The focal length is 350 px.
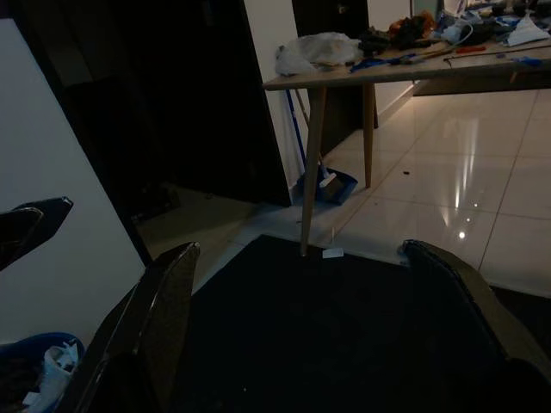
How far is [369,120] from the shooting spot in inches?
55.87

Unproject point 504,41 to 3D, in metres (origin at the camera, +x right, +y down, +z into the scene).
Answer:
(0.528, -0.365, 0.816)

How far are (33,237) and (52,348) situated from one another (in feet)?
2.761

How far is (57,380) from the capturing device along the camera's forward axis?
79.5 centimetres

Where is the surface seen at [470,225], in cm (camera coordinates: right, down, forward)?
(68.1, 9.3, 123.1)

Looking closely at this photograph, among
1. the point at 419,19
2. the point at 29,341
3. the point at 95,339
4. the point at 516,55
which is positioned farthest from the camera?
the point at 419,19

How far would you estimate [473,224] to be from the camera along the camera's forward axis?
123.7 cm

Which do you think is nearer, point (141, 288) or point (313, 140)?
point (141, 288)

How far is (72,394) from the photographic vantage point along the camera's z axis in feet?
0.201

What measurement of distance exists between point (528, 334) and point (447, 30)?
1058 millimetres

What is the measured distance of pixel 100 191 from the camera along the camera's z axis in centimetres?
98.4

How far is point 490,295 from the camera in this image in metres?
0.078

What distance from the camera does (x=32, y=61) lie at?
83.4 cm

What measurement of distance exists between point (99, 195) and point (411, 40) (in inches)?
39.75

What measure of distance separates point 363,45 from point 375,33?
71 mm

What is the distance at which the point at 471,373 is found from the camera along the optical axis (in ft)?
0.242

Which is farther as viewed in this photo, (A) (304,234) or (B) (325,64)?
(A) (304,234)

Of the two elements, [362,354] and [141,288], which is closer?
[141,288]

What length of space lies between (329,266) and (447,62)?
2.359 ft

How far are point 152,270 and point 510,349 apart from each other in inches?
3.16

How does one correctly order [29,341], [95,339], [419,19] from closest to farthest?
[95,339] → [29,341] → [419,19]

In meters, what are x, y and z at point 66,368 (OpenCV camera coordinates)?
(-0.483, 0.391, 0.805)

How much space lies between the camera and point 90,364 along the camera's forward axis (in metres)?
0.066
